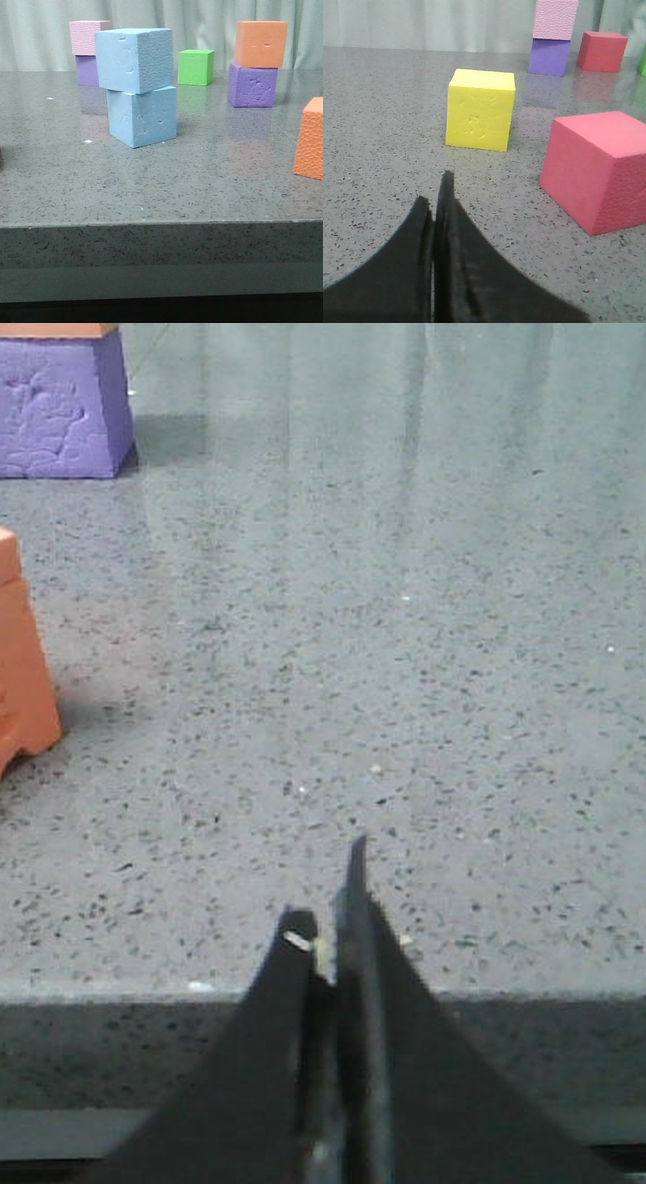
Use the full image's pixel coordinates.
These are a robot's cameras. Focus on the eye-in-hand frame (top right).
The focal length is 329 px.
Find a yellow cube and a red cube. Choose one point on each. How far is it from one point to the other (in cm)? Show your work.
Yellow cube: at (481, 108), depth ≈ 30.2 cm
Red cube: at (601, 169), depth ≈ 20.2 cm
Gap across the image ≈ 7.8 cm
Depth gap = 30.2 - 20.2 = 10.0 cm
Total distance = √(gap across the image² + depth gap²) = √(7.8² + 10.0²) = 12.7 cm
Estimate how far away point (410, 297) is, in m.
0.060
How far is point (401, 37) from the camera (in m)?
0.718
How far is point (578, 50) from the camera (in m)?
0.718
